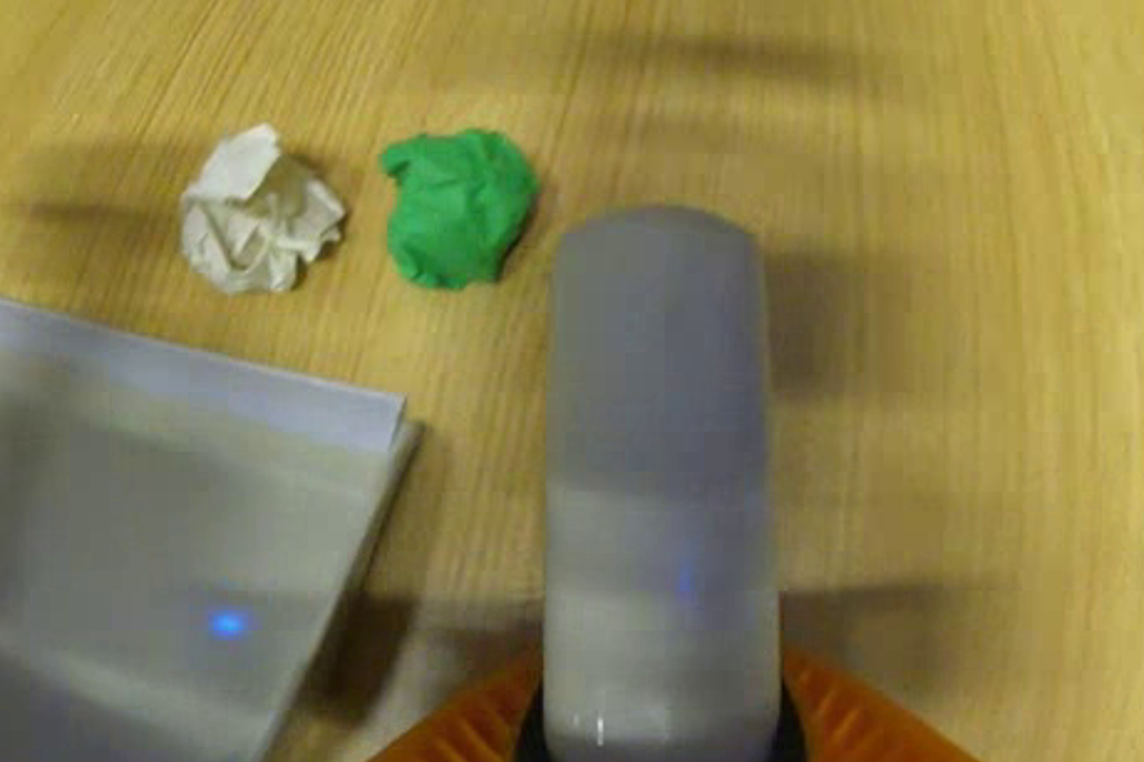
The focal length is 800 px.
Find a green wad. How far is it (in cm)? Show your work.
Pixel: (460, 204)
Opposite edges: (387, 216), (536, 203)
Size in pixels = √((536 − 387)² + (216 − 203)²) = 150 px
Actual size ≈ 3.3 cm
Depth = focal length × actual size / size in pixels = 800 × 3.3 / 150 = 17.6 cm
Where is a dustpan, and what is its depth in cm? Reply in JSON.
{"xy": [55, 567], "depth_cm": 15.4}
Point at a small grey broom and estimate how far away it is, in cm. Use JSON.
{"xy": [656, 443], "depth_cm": 11.4}
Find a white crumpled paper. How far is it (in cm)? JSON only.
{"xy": [259, 212], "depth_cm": 16.7}
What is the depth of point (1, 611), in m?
0.148
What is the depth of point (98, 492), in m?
0.162
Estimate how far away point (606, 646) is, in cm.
10.5
